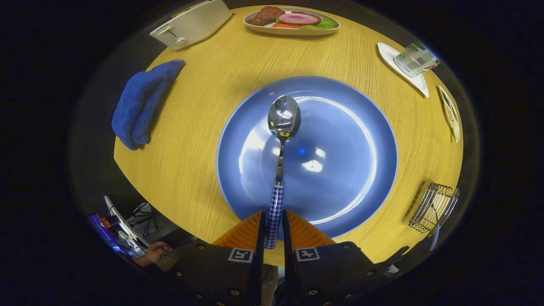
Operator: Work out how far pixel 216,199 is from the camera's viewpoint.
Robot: ~18.1 centimetres
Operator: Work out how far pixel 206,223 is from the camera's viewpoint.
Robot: ~18.7 centimetres
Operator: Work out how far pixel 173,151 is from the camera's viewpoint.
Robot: ~18.3 centimetres
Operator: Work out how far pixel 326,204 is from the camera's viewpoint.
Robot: ~15.7 centimetres
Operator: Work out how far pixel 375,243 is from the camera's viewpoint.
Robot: ~15.9 centimetres
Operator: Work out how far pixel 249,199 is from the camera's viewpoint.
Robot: ~15.5 centimetres
